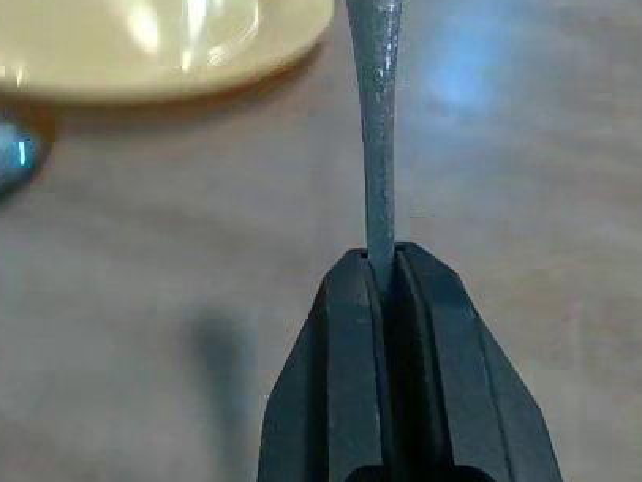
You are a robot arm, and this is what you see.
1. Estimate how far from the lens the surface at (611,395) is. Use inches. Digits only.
6.7
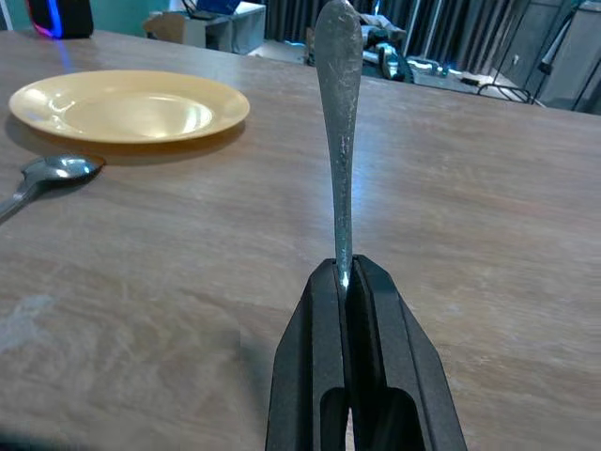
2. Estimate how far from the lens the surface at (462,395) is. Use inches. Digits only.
6.3
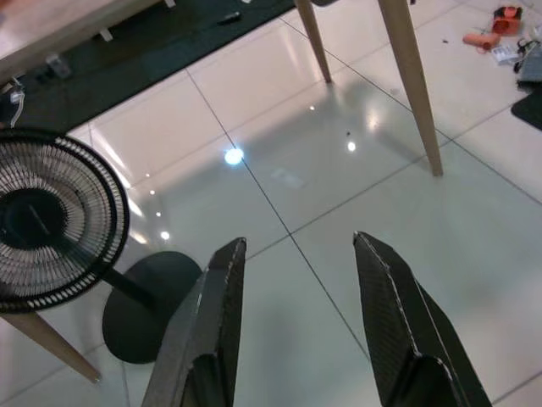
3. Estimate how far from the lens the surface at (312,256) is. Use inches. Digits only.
37.6
